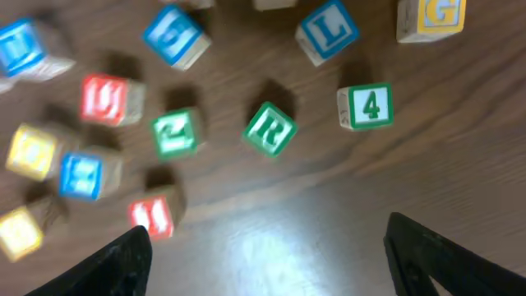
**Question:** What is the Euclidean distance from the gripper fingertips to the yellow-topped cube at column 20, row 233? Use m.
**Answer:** 0.221 metres

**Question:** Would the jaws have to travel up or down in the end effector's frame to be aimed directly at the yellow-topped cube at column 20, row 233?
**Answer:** Down

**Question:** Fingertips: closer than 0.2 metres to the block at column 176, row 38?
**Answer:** Yes

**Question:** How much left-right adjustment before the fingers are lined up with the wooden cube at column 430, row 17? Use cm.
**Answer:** 11.1 centimetres to the right

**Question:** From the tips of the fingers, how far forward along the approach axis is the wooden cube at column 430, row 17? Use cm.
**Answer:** 12.2 centimetres

